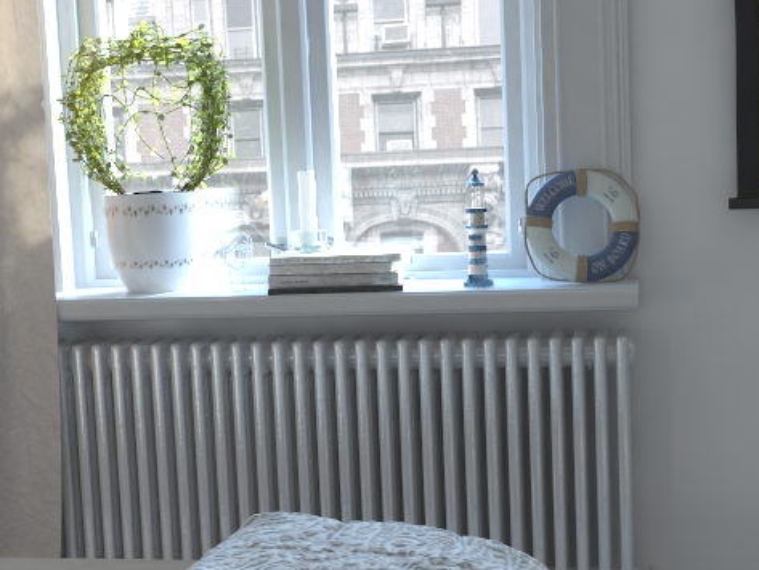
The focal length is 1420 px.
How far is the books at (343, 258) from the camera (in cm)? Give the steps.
Edges: (270, 261), (399, 261)
Actual size ≈ 26.6 cm
Apparent size = 399 - 270 = 129 px
Distance = focal length × actual size / apparent size = 1420 × 26.6 / 129 = 292.8 cm
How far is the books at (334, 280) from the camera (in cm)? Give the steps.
Edges: (268, 282), (399, 282)
Actual size ≈ 27.2 cm
Apparent size = 399 - 268 = 131 px
Distance = focal length × actual size / apparent size = 1420 × 27.2 / 131 = 294.8 cm
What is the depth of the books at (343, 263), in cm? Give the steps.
Edges: (269, 263), (401, 260)
Actual size ≈ 27.2 cm
Apparent size = √((401 - 269)² + (263 - 260)²) = 132 px
Distance = focal length × actual size / apparent size = 1420 × 27.2 / 132 = 292.6 cm
